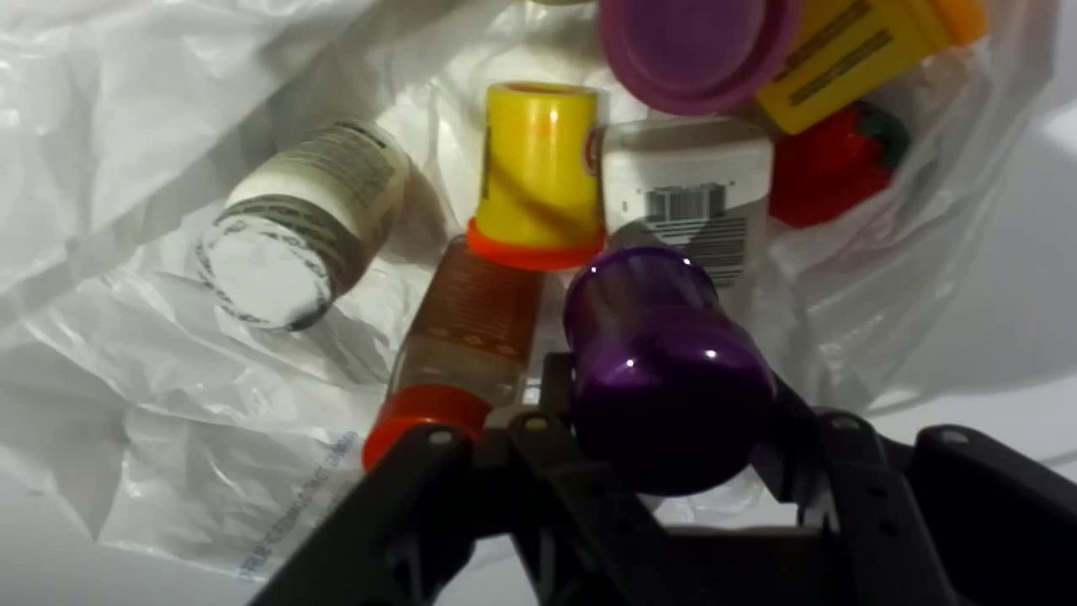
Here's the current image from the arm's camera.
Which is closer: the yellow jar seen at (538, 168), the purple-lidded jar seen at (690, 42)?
the purple-lidded jar
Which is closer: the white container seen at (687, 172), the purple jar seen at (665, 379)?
the purple jar
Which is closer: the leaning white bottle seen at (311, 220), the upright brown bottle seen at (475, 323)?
the leaning white bottle
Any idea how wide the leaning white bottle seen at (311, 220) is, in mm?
45 mm
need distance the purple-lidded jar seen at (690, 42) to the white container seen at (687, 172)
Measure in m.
0.045 m
